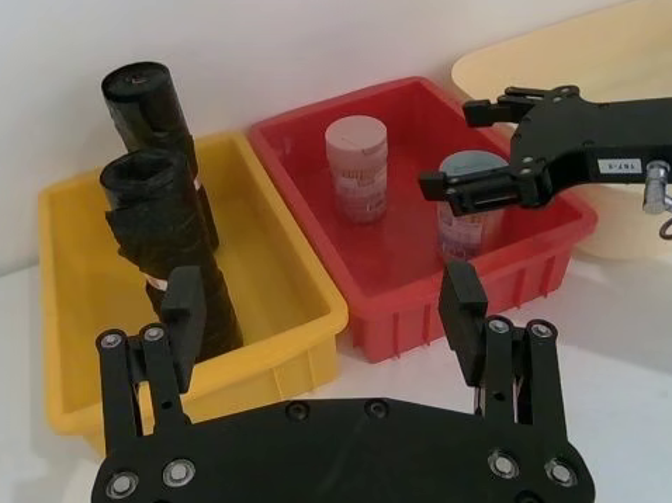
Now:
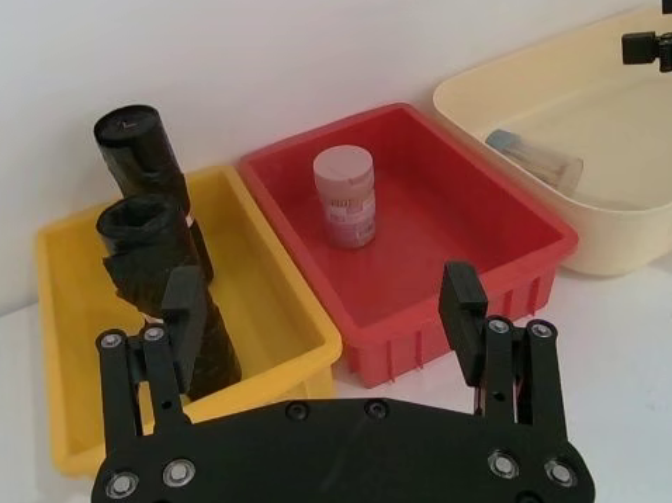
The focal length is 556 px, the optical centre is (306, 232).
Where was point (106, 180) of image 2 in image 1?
[112, 138]
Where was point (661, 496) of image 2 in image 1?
[671, 485]
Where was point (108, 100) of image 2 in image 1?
[118, 56]
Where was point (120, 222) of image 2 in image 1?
[124, 176]
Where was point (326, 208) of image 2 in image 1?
[337, 179]
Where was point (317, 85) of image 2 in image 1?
[333, 52]
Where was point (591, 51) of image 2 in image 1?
[617, 31]
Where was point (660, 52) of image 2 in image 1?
moved
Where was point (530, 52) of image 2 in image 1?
[555, 30]
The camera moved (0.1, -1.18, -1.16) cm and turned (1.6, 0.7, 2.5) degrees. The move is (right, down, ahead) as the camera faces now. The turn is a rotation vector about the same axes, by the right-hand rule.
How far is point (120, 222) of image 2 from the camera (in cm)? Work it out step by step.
Match in image 1: (124, 176)
Lens distortion: small
With the camera's turn undone = (124, 176) rotated by (-1.6, -0.7, -2.5) degrees = (115, 200)
Shift in y = 200 - 222 = -22 px
Pixels from centre = 200 - 232 = -32 px
Depth = (focal length * move down - pixels from centre * move ahead) / shift = (556 * (-1.18) - (-32) * (-1.16)) / (-22) = (-656.08 - 37.12) / (-22) = -693.2 / (-22) = 31.5 cm
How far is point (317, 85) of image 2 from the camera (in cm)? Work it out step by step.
Match in image 1: (333, 52)
Lens distortion: small
With the camera's turn undone = (333, 52) rotated by (-1.6, -0.7, -2.5) degrees = (319, 68)
Shift in y = 68 - 85 = -17 px
Pixels from centre = 68 - 232 = -164 px
Depth = (focal length * move down - pixels from centre * move ahead) / shift = (556 * (-1.18) - (-164) * (-1.16)) / (-17) = (-656.08 - 190.24) / (-17) = -846.32 / (-17) = 49.8 cm
